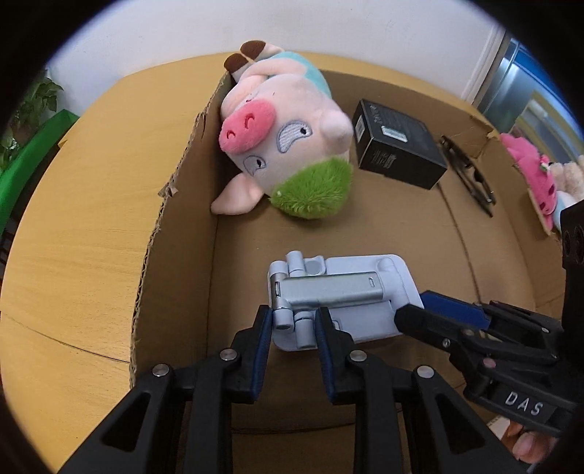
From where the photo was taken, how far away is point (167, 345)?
0.276 ft

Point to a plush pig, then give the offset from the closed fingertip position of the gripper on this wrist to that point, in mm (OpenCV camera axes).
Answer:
(285, 145), offset (-5, -100, -3)

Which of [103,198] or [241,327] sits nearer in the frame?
[241,327]

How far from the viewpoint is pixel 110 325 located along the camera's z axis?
133mm

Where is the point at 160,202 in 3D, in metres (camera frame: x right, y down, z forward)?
(-0.129, -0.048, 0.188)

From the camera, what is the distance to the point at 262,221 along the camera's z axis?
0.589 ft

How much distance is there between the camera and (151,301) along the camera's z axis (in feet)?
0.25

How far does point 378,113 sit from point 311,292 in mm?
218

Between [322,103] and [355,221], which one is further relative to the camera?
[355,221]

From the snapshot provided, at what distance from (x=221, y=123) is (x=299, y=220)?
4.20 inches

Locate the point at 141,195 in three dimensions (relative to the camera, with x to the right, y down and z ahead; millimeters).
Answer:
(-158, -59, 189)

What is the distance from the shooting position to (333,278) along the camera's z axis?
13.2 centimetres

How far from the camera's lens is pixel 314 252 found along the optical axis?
0.567 feet

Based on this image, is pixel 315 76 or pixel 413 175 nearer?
pixel 315 76

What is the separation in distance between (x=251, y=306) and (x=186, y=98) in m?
0.36

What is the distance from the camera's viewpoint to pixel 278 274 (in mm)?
135

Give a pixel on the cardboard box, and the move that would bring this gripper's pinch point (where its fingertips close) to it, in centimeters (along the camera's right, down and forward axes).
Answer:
(175, 233), offset (-5.7, -4.4, -3.1)

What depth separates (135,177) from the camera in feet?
0.66

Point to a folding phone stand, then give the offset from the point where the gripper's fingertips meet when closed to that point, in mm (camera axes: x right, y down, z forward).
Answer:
(343, 295), offset (29, -9, -5)

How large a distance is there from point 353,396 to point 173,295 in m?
0.09
